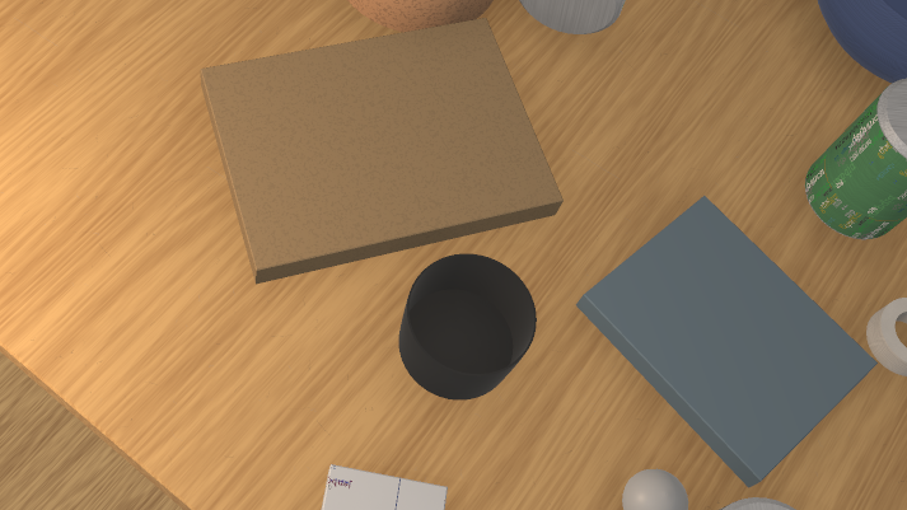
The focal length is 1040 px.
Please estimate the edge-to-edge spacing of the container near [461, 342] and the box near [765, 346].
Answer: approx. 2.0 inches
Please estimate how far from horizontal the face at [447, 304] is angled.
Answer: approx. 0°
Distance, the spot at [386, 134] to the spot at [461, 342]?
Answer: approx. 6.2 inches
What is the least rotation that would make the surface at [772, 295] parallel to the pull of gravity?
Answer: approx. 90°
